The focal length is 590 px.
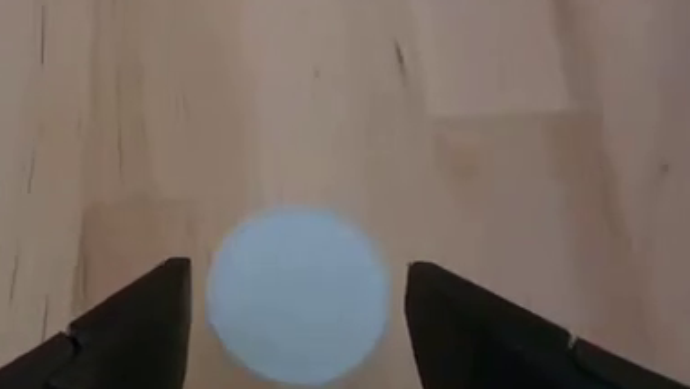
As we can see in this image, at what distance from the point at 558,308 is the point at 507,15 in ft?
0.271

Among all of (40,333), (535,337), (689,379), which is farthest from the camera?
(689,379)

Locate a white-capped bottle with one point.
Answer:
(301, 295)

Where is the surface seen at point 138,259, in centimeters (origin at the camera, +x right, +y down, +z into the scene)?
(-4.9, 1.6, 13.5)

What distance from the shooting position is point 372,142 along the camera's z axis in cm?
15.5

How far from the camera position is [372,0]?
6.66 inches

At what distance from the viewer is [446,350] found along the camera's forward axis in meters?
0.093

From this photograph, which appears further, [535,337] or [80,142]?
[80,142]

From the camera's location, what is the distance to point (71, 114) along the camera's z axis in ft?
0.469

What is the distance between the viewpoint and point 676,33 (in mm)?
182

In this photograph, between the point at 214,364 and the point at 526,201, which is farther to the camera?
the point at 526,201

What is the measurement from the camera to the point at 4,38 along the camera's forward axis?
146mm

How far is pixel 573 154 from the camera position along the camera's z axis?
16.4cm

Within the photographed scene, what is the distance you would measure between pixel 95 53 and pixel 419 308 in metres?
0.108

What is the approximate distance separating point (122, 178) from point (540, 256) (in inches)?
4.15

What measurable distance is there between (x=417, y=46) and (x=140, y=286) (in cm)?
10.9

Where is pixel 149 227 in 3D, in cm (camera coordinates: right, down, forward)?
(-4.8, 0.8, 13.8)

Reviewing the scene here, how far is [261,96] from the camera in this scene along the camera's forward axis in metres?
0.154
